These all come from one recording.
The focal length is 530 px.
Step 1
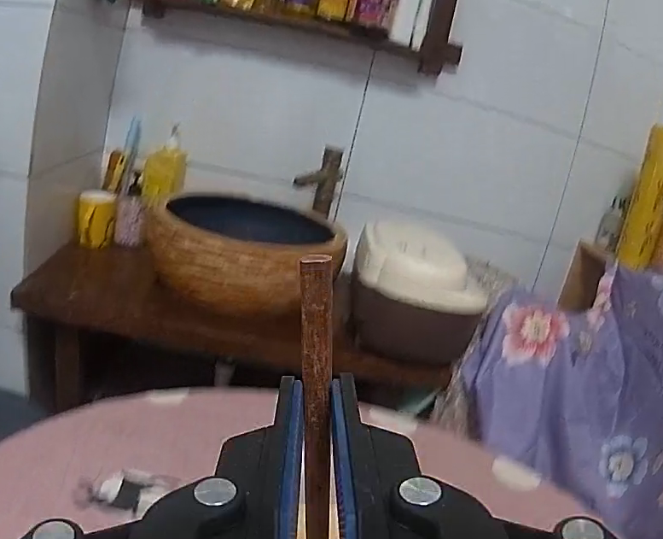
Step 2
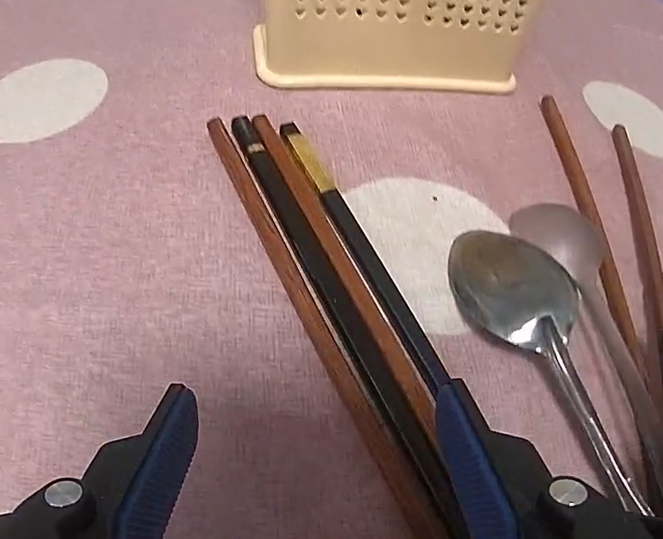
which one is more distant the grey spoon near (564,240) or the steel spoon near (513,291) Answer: The grey spoon
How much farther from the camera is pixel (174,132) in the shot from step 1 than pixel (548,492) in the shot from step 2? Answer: 1.074 m
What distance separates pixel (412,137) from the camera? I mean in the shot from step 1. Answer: 1.247 m
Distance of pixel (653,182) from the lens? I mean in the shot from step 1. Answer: 1.113 m
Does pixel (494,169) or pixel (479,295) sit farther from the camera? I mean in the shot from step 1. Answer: Pixel (494,169)
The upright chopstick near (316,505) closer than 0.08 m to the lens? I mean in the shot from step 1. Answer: No
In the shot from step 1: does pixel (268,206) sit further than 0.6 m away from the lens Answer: Yes
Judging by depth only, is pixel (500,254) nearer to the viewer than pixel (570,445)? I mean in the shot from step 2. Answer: No
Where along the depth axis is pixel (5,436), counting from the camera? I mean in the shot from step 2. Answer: 0.123 m
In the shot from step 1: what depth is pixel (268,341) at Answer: 0.863 m
